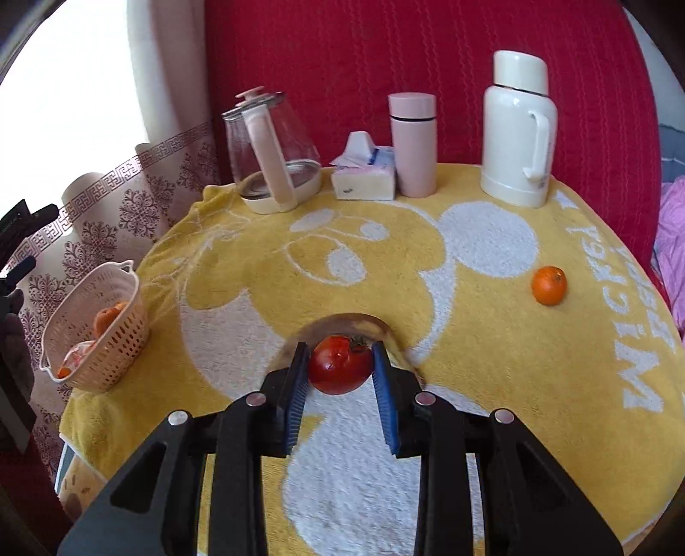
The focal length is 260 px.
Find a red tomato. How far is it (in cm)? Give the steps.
Location: (341, 363)
Opposite edges: (341, 335), (341, 394)
Span in the image = 394 - 335 = 59 px
Physical span ≈ 2.7 cm
Depth = focal length * physical span / span in the image = 260 * 2.7 / 59 = 11.9 cm
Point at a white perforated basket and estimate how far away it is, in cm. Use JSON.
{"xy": [127, 329], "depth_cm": 20.4}
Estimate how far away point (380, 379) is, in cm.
9.6
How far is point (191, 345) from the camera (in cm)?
23.7
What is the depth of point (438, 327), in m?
0.21
